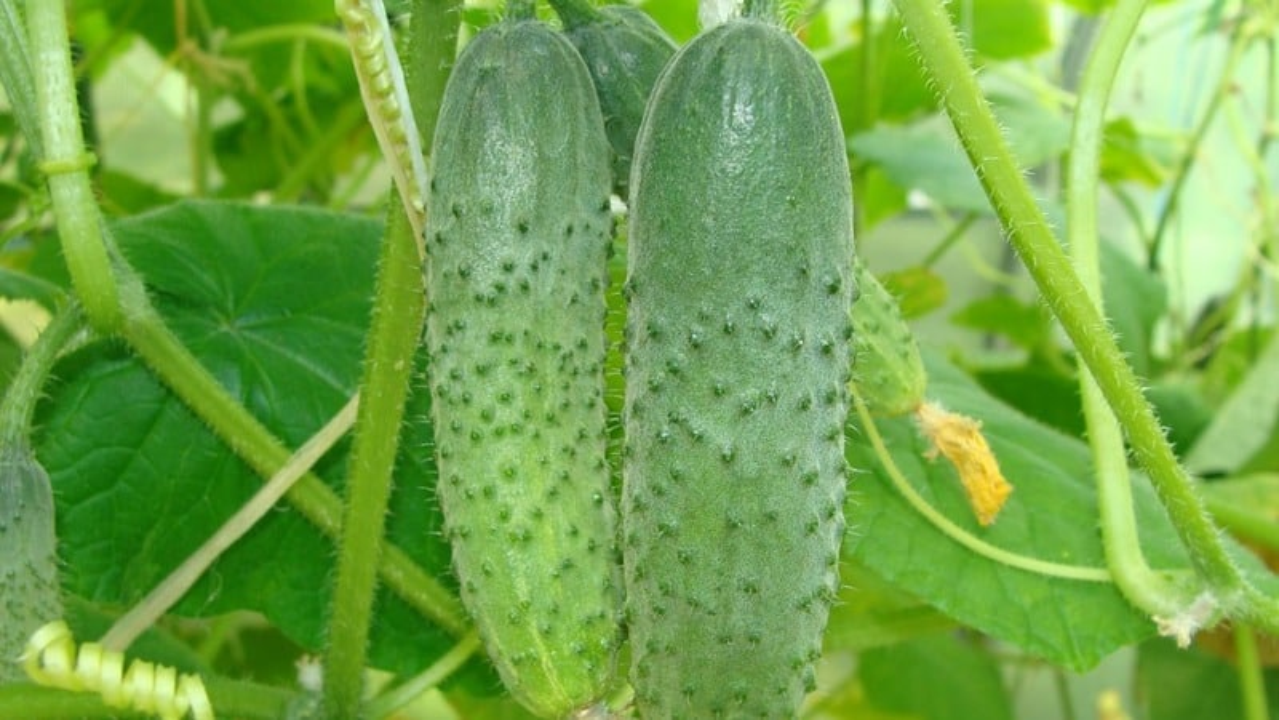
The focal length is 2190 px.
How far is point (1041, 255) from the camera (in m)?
0.327
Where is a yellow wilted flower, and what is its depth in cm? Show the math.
Pixel: (966, 458)
Endpoints: (928, 402), (1000, 509)
Size in the image = sqrt((1000 - 928)^2 + (509 - 402)^2) = 129 px
True size ≈ 2.2 cm
Depth = focal length * true size / size in the image = 2190 * 2.2 / 129 = 37.3 cm
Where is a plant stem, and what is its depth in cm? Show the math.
Pixel: (275, 458)
Endpoints: (128, 324), (464, 631)
Size in the image = sqrt((464 - 128)^2 + (631 - 324)^2) = 455 px
True size ≈ 8.1 cm
Depth = focal length * true size / size in the image = 2190 * 8.1 / 455 = 39.0 cm
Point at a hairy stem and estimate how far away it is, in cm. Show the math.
Pixel: (224, 536)
Endpoints: (109, 648), (355, 405)
Size in the image = sqrt((355 - 109)^2 + (648 - 405)^2) = 346 px
True size ≈ 6.1 cm
Depth = focal length * true size / size in the image = 2190 * 6.1 / 346 = 38.6 cm
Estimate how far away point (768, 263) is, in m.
0.296
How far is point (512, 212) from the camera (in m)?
0.312
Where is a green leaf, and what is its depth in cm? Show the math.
Pixel: (184, 472)
Endpoints: (229, 204), (232, 607)
Size in the image = sqrt((232 - 229)^2 + (607 - 204)^2) = 403 px
True size ≈ 7.7 cm
Depth = focal length * true size / size in the image = 2190 * 7.7 / 403 = 41.8 cm
